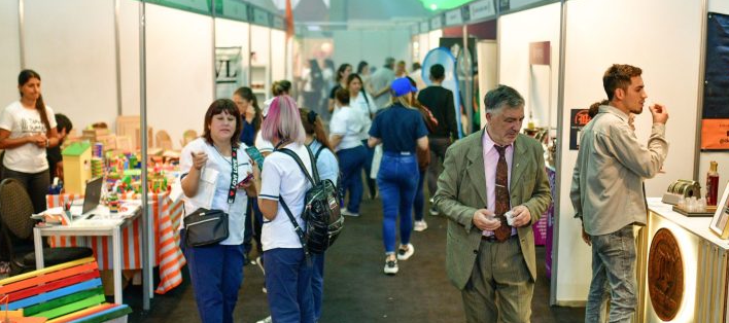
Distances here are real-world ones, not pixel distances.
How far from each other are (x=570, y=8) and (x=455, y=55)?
4.14 meters

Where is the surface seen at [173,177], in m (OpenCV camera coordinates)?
(-1.53, 0.13, 6.42)

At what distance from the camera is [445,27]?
10984 millimetres

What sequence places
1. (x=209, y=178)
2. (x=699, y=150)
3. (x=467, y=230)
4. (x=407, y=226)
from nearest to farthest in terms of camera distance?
(x=467, y=230) < (x=209, y=178) < (x=699, y=150) < (x=407, y=226)

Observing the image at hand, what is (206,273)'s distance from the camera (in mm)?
4092

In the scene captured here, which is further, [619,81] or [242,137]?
[242,137]

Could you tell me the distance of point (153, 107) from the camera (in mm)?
8007

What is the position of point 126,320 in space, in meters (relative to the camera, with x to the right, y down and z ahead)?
(-1.34, 0.89, 4.50)

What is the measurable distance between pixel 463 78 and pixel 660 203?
4.99m

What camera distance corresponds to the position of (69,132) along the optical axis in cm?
710

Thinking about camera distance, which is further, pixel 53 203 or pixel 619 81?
pixel 53 203

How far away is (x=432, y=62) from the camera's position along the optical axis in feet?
30.5

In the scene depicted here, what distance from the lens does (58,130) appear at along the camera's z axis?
6923 mm

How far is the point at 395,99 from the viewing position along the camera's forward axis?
6170mm

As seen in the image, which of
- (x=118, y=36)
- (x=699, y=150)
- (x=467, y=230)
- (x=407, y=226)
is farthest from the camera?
(x=118, y=36)

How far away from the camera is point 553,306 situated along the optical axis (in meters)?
5.28

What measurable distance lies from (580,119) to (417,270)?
6.39 ft

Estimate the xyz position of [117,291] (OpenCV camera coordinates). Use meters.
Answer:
(-1.50, 0.79, 4.87)

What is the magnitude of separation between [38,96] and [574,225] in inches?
158

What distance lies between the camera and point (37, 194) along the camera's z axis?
6.23 m

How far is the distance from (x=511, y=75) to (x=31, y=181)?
431 cm

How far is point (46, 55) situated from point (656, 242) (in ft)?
20.0

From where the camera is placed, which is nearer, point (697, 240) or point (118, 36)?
point (697, 240)
